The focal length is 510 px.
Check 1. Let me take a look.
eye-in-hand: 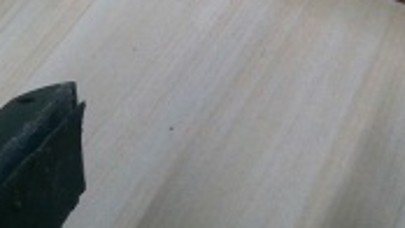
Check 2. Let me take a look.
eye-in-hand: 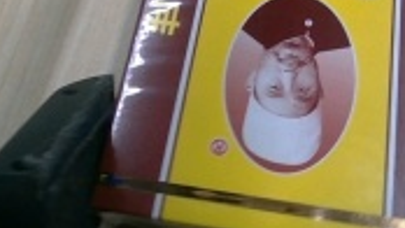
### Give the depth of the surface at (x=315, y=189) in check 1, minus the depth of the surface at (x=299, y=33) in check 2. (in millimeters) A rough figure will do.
48 mm

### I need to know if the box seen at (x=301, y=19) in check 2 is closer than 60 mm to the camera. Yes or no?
No

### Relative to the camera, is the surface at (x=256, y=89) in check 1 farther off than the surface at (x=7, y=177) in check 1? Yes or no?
Yes

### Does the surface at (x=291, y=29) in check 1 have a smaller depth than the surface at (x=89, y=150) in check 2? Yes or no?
No

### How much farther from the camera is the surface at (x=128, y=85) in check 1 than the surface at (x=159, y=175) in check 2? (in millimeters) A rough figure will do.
66 mm

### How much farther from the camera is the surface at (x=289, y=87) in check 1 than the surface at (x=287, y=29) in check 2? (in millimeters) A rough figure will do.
61 mm

